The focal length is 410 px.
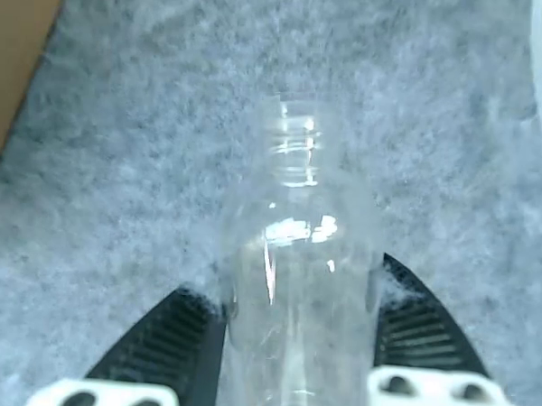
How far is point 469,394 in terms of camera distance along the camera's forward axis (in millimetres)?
75

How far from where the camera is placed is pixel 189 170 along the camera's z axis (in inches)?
5.67

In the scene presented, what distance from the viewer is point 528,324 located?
0.158 m

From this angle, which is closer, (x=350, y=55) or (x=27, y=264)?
(x=350, y=55)

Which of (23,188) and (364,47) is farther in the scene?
(23,188)

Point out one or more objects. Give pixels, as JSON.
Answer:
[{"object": "clear bottle", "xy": [293, 199]}]

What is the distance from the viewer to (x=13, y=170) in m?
0.148

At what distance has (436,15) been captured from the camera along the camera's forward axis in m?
0.123

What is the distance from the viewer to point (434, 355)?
86 millimetres

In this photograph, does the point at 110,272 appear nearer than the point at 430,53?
No

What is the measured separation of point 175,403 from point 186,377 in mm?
11

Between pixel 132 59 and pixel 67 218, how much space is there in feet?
0.214

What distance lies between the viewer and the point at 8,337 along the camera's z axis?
175 millimetres

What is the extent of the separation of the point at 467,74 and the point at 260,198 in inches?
2.96

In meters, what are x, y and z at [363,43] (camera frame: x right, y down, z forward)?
(0.028, -0.049, 0.127)

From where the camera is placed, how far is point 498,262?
0.491ft

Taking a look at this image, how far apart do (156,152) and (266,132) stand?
40mm

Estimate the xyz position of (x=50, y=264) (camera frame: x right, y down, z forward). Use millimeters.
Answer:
(-88, 25, 161)
